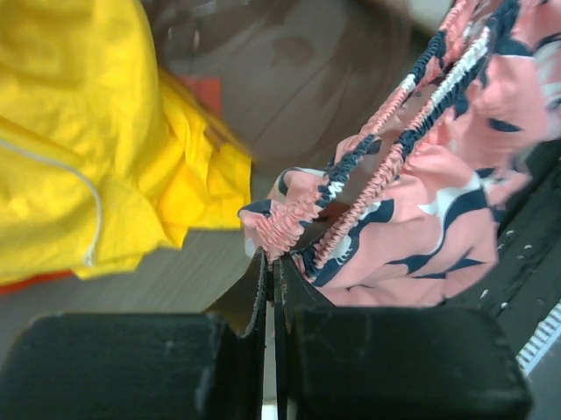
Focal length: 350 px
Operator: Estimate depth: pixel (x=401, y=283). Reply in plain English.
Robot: Pixel (x=401, y=283) is at a depth of 22.8 cm.
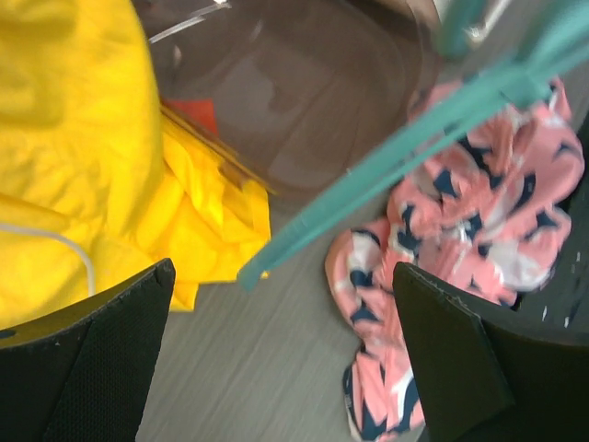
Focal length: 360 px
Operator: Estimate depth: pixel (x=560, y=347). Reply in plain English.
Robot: Pixel (x=560, y=347) is at a depth of 5.9 cm.
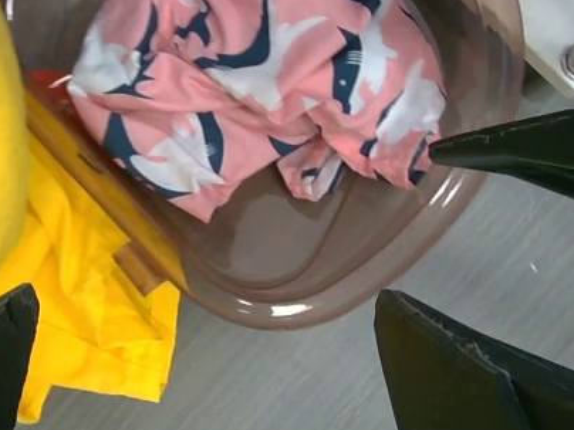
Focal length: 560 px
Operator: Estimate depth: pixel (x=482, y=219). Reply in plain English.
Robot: Pixel (x=482, y=219) is at a depth of 51.2 cm.
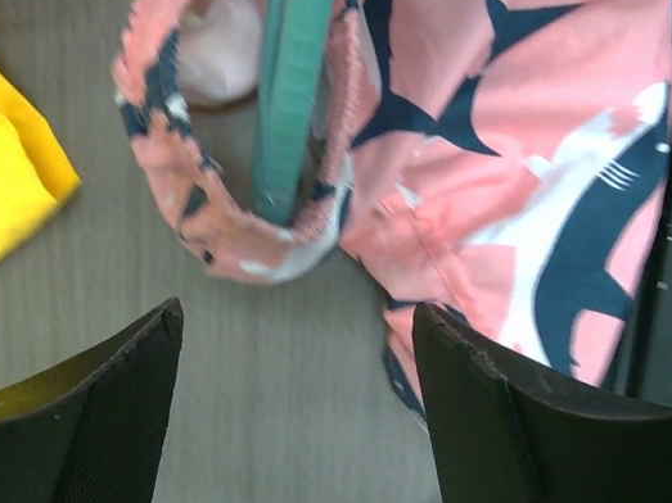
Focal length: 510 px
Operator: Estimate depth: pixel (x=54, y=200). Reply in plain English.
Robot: Pixel (x=54, y=200) is at a depth of 23.5 cm.
